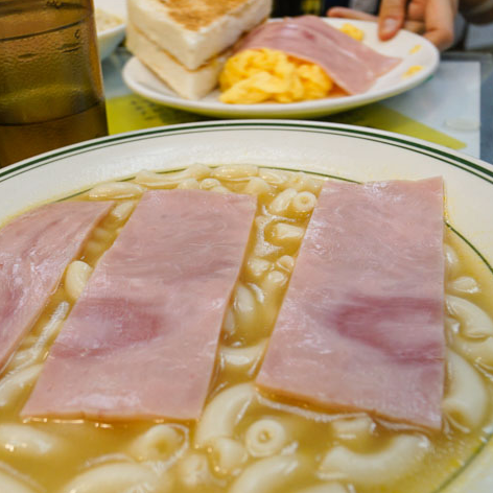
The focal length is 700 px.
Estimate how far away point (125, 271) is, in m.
0.307
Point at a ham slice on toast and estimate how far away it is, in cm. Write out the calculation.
Position in the image: (323, 50)
Edges: (256, 28), (386, 72)
Apparent size = √((386 − 256)² + (72 − 28)²) = 137 px
True size ≈ 9.5 cm
Distance = focal length × true size ÷ apparent size = 700 × 9.5 ÷ 137 = 48.5 cm
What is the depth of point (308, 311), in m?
0.277
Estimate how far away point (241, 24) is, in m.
0.524
